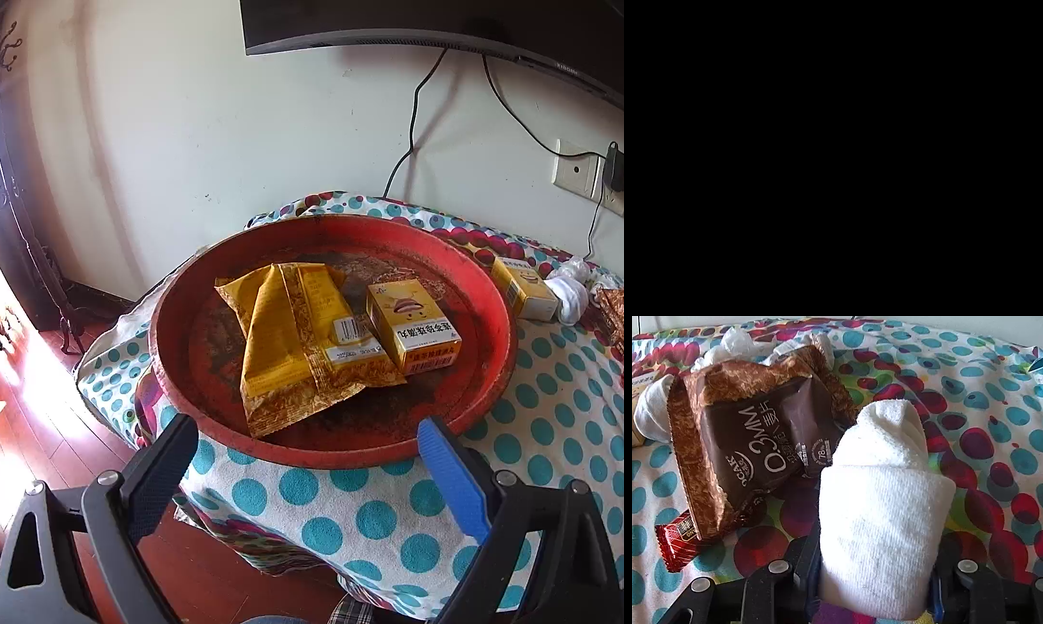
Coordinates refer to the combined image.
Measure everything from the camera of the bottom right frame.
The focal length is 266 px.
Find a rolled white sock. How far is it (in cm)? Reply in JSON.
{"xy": [882, 501], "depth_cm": 8.1}
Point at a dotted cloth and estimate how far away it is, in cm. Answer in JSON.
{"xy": [1024, 423], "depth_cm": 20.4}
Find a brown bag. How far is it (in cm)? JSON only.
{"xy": [761, 432], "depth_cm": 13.6}
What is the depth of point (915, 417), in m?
0.099
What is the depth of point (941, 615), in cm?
6.4
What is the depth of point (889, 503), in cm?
8.0
